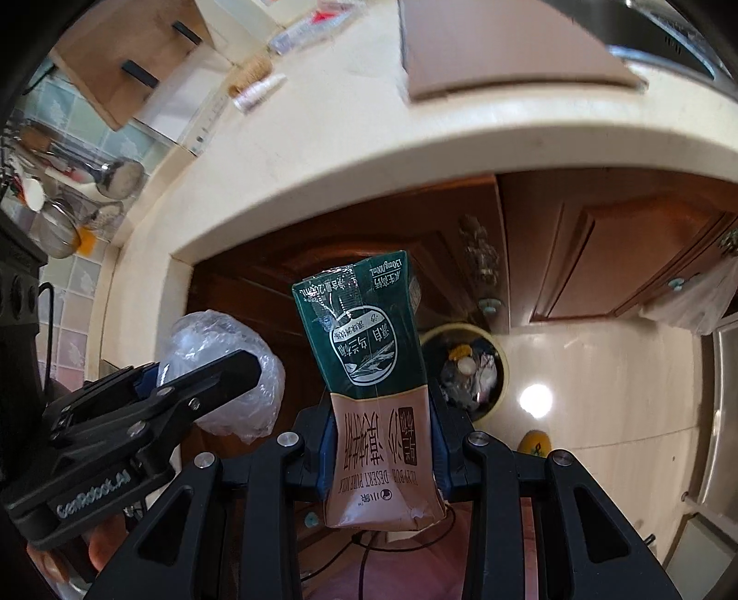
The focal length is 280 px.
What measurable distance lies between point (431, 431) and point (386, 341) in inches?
1.34

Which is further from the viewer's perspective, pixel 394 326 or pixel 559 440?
pixel 559 440

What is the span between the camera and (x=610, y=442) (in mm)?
549

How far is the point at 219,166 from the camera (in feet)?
0.81

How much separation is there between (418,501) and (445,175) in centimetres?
16.6

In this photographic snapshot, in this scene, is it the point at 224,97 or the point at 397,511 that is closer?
the point at 397,511

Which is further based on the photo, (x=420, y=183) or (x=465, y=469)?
(x=420, y=183)

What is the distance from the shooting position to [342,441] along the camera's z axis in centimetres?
9.1

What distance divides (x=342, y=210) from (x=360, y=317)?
0.465 ft

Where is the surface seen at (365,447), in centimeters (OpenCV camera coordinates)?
(-0.5, 4.4, 8.9)

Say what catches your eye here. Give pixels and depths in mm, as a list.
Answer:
- green-and-brown carton (369, 369): 96 mm

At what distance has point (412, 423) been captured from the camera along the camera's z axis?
3.54 inches

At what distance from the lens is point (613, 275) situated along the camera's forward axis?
0.31 m

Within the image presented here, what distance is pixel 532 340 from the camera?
0.72 m

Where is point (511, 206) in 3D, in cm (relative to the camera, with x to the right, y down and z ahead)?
(10.6, -8.9, 20.1)

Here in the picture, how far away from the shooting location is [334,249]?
0.29 metres

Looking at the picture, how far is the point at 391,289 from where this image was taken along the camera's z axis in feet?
0.33

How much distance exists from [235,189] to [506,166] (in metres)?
0.21
